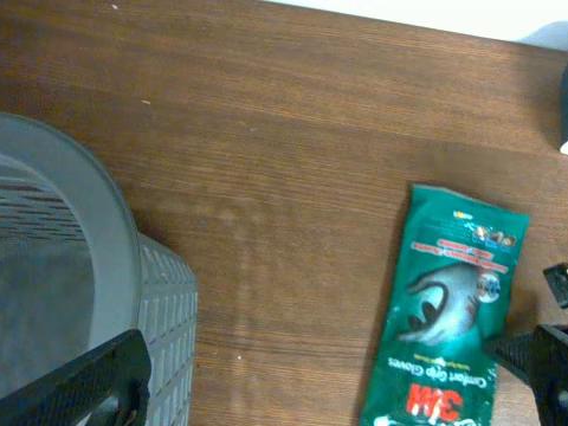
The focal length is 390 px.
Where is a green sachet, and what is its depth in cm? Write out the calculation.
Location: (432, 385)
Edges: (390, 304), (502, 329)
Apparent size = sqrt((502 - 390)^2 + (329 - 304)^2) = 115 px
Physical size: about 12.8 cm
Depth = focal length * physical size / apparent size = 390 * 12.8 / 115 = 43.4 cm
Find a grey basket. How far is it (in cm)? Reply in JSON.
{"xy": [70, 279], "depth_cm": 39.5}
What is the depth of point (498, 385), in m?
0.433
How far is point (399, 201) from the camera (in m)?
0.455
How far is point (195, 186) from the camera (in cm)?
43.8
